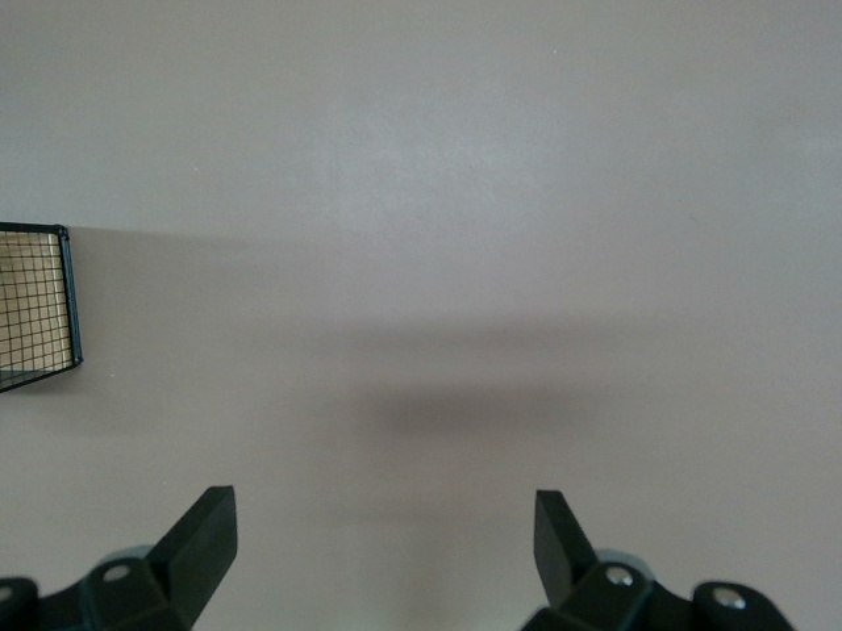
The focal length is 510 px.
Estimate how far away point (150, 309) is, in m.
0.565
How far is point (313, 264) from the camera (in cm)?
55.0
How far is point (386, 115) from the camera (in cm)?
52.4
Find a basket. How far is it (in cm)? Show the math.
Location: (33, 303)
Edges: (41, 225), (41, 377)
Span in the image = 377 - 225 = 152 px
Actual span ≈ 16.3 cm
Distance from the camera = focal length * actual span / span in the image = 510 * 16.3 / 152 = 54.7 cm
